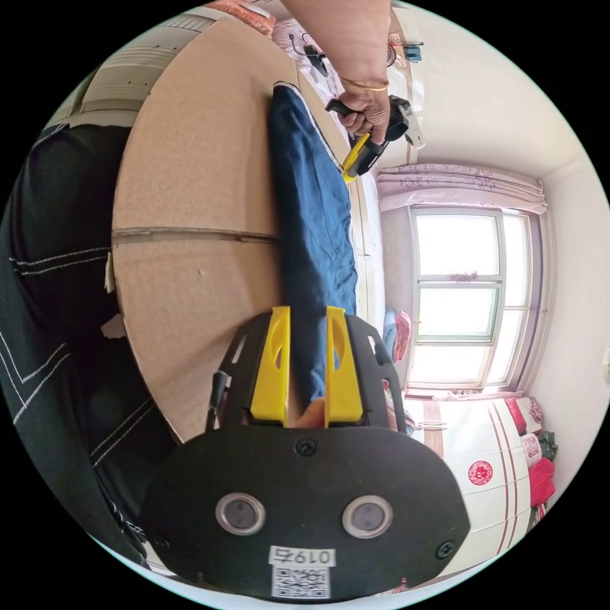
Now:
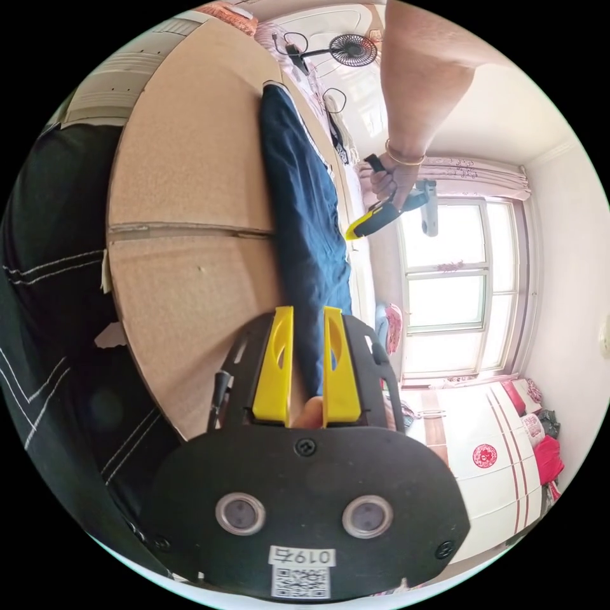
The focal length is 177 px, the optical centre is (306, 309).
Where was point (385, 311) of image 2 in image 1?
[394, 318]
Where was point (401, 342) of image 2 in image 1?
[408, 350]
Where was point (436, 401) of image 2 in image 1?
[438, 413]
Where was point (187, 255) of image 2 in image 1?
[187, 259]
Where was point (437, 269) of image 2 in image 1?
[450, 279]
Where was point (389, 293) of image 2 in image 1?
[399, 300]
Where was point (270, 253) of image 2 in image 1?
[273, 257]
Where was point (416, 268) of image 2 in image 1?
[429, 276]
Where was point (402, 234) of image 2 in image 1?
[417, 241]
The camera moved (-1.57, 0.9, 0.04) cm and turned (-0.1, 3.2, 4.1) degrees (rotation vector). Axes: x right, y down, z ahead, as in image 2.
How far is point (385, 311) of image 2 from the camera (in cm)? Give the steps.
Same point in image 1: (394, 318)
Lens distortion: small
Corrected for the turn = (394, 318) rotated by (0.1, -3.2, -4.1) degrees = (382, 312)
Parallax in x = 382 − 385 = -3 px, too small to triangulate
Depth by eye ≈ 285.2 cm
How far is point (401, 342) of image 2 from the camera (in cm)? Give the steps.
Same point in image 1: (408, 350)
Lens distortion: too large to triangulate
Depth by eye ≈ 350.7 cm
